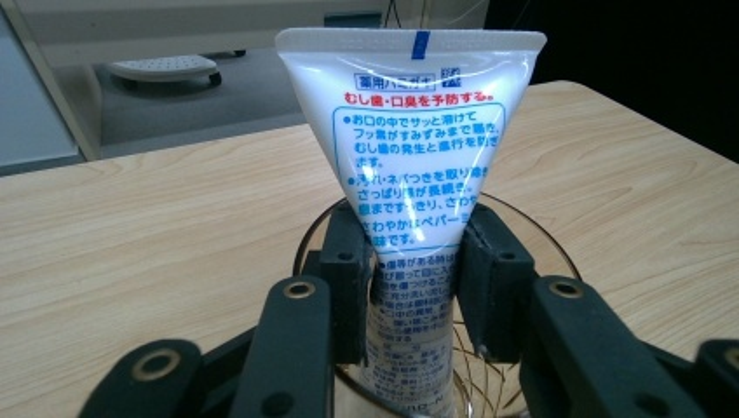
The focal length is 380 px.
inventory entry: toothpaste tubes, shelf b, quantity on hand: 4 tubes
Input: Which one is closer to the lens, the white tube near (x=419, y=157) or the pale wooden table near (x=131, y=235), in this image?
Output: The white tube
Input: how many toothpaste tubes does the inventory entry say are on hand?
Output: the entry lists 4 tubes on hand.
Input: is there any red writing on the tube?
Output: yes, near the top
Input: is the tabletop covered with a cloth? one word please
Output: no
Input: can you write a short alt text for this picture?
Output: a black gripper holds a white tube with japanese text over a clear glass on a wooden table.
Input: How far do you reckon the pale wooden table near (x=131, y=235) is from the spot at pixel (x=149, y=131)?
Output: 1387 millimetres
